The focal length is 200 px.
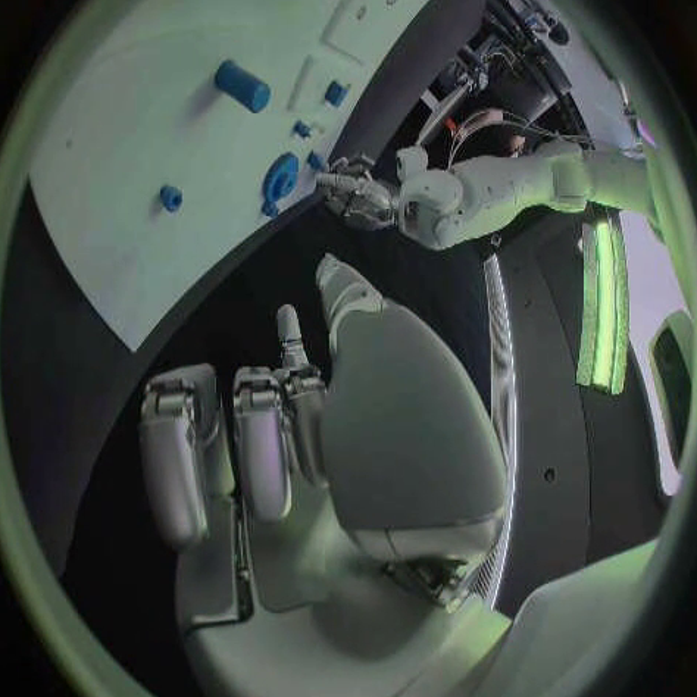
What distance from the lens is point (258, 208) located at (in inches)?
9.33

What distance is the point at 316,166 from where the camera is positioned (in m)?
0.264

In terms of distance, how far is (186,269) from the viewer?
0.575ft

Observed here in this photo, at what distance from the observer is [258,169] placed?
0.180 m

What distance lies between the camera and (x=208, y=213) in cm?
15.6

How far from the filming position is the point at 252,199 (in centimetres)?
21.1

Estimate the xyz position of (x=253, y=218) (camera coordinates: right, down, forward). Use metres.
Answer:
(-0.136, -0.151, 0.245)

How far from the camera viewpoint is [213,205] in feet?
0.509

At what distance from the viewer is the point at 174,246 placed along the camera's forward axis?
13.6 cm

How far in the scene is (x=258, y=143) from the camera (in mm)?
148

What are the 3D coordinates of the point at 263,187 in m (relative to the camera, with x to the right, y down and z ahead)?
(-0.109, -0.169, 0.214)
